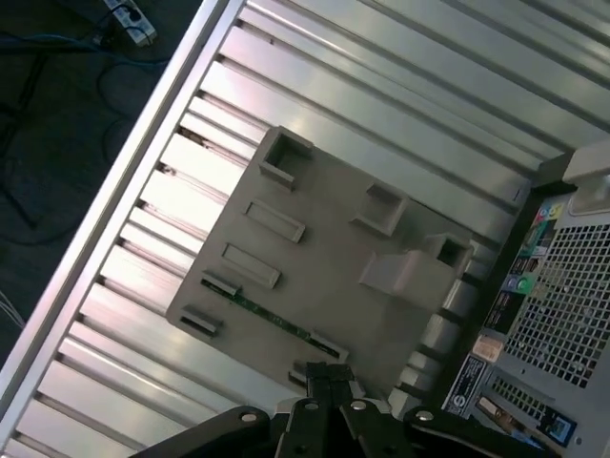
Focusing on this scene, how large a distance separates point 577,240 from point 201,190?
1.026 ft

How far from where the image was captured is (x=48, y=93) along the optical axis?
3.789ft

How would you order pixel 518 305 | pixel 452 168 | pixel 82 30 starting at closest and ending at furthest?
pixel 518 305 → pixel 452 168 → pixel 82 30

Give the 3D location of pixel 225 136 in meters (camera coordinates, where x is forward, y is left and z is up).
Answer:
(0.358, 0.074, 0.093)

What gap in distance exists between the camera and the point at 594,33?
0.367 meters

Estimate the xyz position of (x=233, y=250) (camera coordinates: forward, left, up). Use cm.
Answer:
(33.7, 6.2, -1.4)

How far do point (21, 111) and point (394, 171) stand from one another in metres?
1.284

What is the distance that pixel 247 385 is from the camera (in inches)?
13.68

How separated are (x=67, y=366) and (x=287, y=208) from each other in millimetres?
251

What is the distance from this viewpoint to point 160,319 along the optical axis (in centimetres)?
34.9

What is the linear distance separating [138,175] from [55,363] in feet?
0.619

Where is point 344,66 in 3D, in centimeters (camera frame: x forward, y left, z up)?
(36.3, -4.0, 16.2)

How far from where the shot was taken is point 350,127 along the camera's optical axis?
0.364 meters

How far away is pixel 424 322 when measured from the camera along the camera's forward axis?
35.0 centimetres

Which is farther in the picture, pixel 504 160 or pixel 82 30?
pixel 82 30

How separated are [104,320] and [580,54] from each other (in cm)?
52.5

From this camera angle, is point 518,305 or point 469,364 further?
point 469,364

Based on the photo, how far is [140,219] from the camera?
0.352 m

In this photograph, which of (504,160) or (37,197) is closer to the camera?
(504,160)

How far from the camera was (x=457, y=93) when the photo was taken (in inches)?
14.34

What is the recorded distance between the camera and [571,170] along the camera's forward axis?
0.300m

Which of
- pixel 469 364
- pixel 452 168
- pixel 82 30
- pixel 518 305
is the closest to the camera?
pixel 518 305

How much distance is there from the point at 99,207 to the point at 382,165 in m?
0.269
